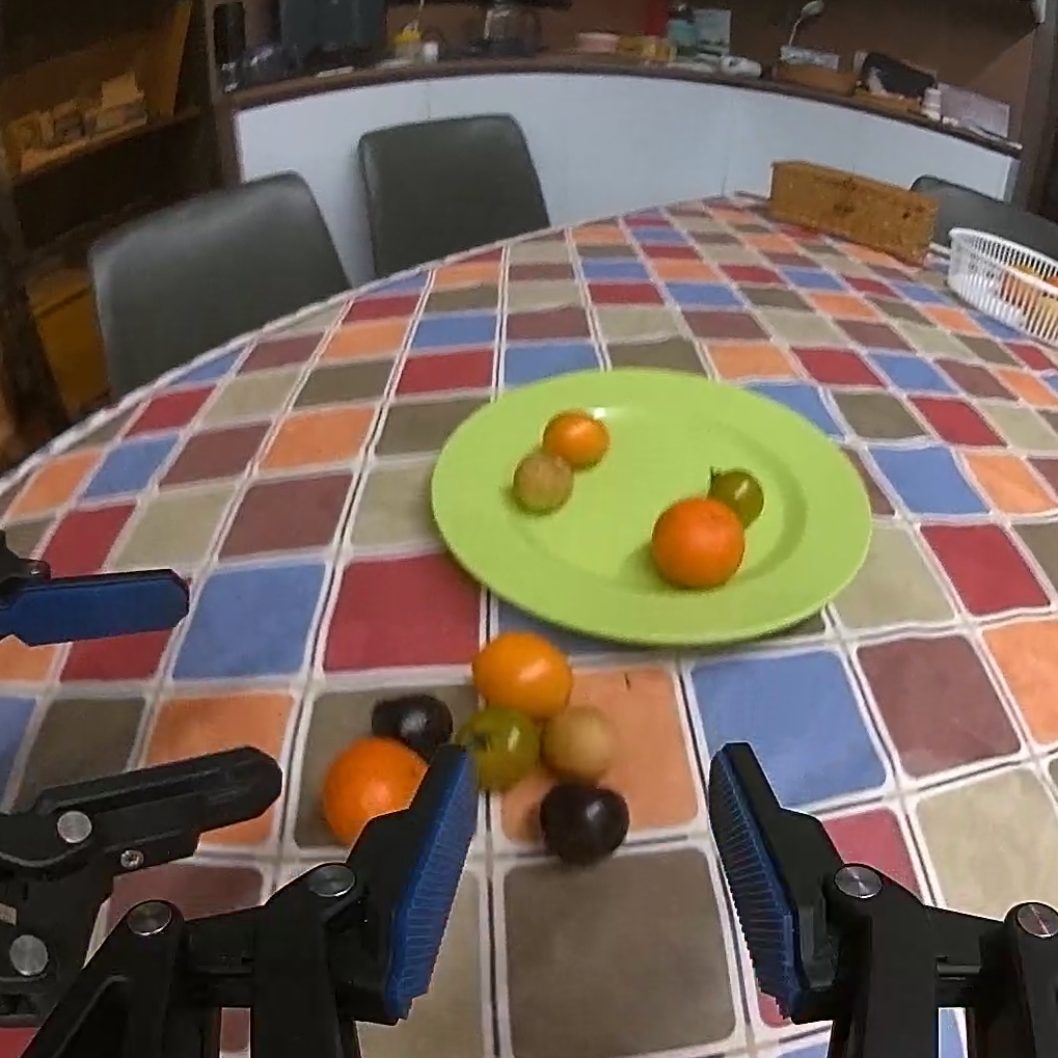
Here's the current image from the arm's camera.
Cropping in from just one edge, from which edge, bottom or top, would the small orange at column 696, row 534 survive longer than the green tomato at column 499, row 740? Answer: Bottom
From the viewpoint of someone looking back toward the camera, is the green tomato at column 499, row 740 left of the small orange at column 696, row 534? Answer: No
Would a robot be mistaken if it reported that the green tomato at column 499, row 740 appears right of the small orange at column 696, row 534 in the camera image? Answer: Yes
